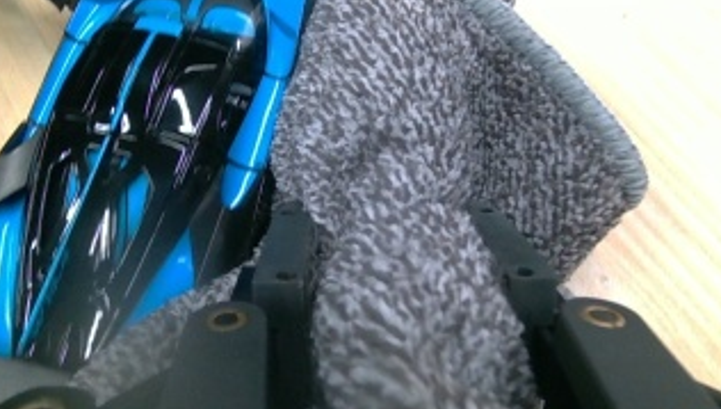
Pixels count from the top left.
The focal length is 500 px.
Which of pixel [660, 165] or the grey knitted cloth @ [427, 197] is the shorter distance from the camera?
The grey knitted cloth @ [427, 197]
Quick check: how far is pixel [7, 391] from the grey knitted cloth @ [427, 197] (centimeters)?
8.5 centimetres
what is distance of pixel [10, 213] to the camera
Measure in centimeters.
10.3 centimetres
